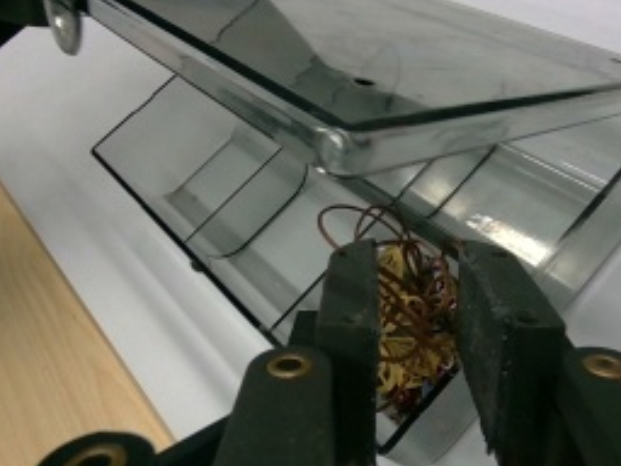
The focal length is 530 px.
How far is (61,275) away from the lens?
30.4 cm

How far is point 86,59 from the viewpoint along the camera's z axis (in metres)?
0.384

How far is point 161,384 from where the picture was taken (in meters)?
0.212

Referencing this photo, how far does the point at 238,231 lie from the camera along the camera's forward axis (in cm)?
22.4

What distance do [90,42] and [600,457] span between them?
0.418m

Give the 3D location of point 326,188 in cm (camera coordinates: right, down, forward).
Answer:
(0.7, -1.9, 22.8)

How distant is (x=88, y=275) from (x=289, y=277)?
0.110m

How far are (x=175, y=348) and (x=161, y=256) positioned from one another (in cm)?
5.0

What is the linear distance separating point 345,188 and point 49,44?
0.310m

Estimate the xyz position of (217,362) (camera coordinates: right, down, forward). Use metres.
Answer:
(-0.035, 0.050, 0.207)

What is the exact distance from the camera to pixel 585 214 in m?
0.128

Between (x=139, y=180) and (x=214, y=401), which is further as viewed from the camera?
(x=139, y=180)

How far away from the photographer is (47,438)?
0.816 feet

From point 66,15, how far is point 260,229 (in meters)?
0.102

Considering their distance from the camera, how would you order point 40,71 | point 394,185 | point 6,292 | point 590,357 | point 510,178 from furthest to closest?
point 40,71 > point 6,292 > point 394,185 > point 510,178 > point 590,357

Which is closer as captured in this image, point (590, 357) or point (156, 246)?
point (590, 357)

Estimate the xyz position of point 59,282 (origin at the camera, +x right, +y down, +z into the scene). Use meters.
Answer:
(-0.135, 0.027, 0.302)

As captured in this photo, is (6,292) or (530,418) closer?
(530,418)

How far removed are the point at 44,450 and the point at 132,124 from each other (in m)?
0.149

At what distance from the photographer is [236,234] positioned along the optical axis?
0.224m

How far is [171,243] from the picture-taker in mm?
252

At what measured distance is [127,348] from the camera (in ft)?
0.752

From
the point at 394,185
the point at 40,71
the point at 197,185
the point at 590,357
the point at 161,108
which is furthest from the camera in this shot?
the point at 40,71
